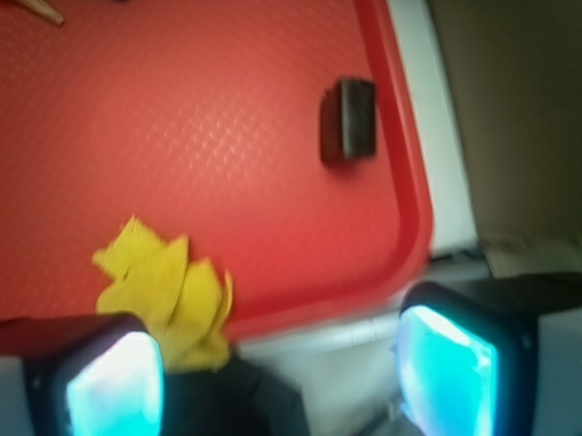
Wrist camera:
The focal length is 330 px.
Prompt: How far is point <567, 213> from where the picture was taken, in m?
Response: 0.172

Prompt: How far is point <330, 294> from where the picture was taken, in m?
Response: 0.229

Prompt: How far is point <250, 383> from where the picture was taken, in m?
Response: 0.206

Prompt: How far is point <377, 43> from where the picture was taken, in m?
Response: 0.231

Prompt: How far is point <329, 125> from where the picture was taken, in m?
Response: 0.214

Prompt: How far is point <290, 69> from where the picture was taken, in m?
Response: 0.232

